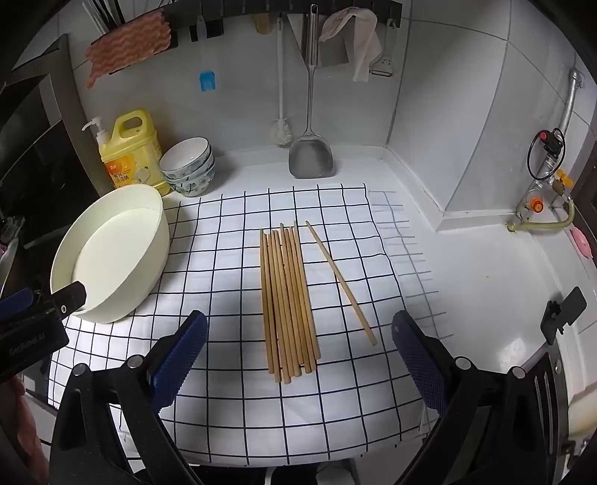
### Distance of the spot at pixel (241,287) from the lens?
~332 millimetres.

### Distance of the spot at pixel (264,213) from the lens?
~417 millimetres.

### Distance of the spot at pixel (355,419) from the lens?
~219 millimetres.

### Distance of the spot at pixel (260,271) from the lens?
~348 millimetres.

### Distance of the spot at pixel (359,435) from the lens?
~204 millimetres.

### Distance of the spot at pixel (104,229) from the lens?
~371 millimetres.

